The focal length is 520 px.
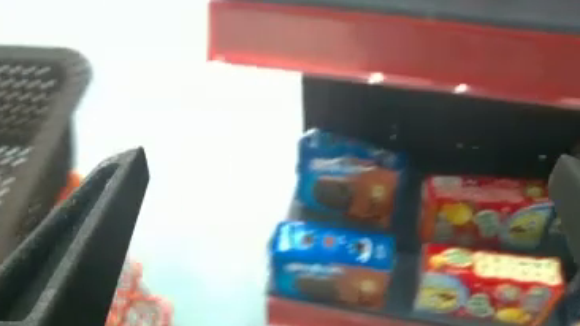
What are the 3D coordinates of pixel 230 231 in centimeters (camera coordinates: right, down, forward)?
(-14.5, 17.2, 127.5)

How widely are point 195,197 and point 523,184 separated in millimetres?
919

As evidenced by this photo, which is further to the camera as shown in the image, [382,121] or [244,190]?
[244,190]

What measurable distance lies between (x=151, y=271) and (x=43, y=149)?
942 mm

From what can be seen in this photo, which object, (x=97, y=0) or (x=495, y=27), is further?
(x=97, y=0)

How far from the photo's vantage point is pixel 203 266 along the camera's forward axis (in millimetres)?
1215

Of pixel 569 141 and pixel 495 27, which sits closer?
pixel 495 27

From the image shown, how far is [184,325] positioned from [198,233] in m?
0.247

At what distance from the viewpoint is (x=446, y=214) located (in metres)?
0.617

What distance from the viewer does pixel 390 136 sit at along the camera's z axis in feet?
2.338

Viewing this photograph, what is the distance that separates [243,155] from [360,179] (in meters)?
0.825

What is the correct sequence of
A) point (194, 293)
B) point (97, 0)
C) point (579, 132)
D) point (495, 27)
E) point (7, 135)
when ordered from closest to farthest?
point (495, 27)
point (7, 135)
point (579, 132)
point (194, 293)
point (97, 0)

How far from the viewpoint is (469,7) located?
0.305 metres

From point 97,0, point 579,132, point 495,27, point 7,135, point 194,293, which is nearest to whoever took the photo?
point 495,27

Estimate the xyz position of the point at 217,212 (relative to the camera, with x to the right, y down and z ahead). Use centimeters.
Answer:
(-18.2, 12.9, 131.9)

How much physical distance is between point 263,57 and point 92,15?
6.098ft

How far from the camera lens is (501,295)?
54.0 centimetres

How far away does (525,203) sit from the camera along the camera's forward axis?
593mm

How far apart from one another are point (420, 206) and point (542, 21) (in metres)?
0.399

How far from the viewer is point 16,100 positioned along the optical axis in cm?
41.0

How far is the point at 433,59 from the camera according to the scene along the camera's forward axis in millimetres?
311

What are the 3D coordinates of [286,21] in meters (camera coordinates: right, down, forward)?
(-0.002, -0.086, 0.323)

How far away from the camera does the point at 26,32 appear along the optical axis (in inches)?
76.16
